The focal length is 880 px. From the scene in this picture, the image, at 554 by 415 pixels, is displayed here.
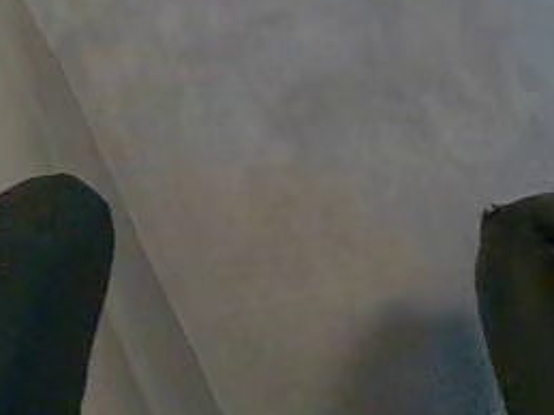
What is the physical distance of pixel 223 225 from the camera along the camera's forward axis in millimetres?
145

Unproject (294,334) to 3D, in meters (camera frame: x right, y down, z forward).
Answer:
(0.003, 0.019, 0.129)

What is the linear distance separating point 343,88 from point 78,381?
0.287 ft

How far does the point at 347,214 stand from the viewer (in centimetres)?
13.8

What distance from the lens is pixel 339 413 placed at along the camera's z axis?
120mm

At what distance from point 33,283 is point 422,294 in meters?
0.066

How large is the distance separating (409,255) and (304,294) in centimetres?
1.7

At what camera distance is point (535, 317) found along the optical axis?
0.088 m

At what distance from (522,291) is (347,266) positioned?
0.145 ft

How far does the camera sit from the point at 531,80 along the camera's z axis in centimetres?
15.6

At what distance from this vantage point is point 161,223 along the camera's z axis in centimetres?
15.3

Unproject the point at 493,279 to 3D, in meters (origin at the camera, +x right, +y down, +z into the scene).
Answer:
(0.024, 0.008, 0.099)

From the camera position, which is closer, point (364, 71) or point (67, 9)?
point (364, 71)

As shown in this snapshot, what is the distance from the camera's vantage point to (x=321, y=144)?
0.148 metres

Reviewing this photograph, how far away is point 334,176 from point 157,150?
3.6cm

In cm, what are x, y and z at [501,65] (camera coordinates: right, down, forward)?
(4.0, -2.6, 15.8)

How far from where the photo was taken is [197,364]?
0.143m

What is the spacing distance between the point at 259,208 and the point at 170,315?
1.01 inches

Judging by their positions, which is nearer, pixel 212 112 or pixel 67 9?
pixel 212 112

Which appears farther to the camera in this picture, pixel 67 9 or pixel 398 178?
pixel 67 9

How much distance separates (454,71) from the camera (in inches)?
6.18
